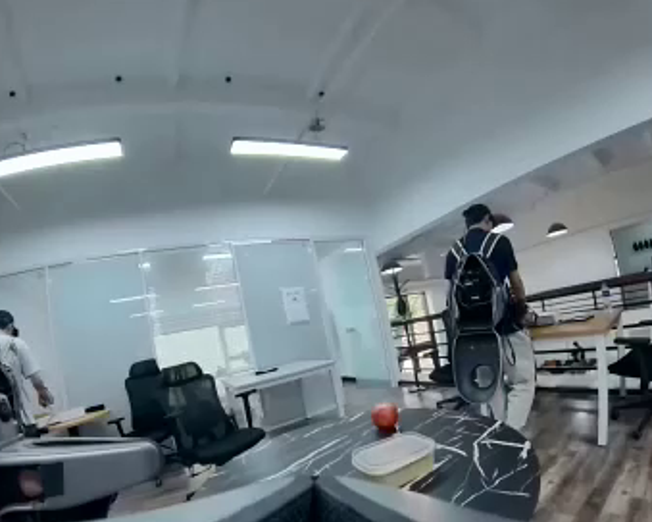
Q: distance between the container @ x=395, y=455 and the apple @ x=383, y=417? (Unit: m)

0.2 m.

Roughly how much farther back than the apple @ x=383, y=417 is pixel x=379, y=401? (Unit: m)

2.7 m.

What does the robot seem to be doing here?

It seems to be working at a dark round table with a fruit and a food container on it, perhaps about to handle one of them.

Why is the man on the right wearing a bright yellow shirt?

His shirt isn't bright yellow; it's dark.

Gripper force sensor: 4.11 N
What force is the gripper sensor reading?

4.11 N

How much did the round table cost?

Can't tell from the photo.

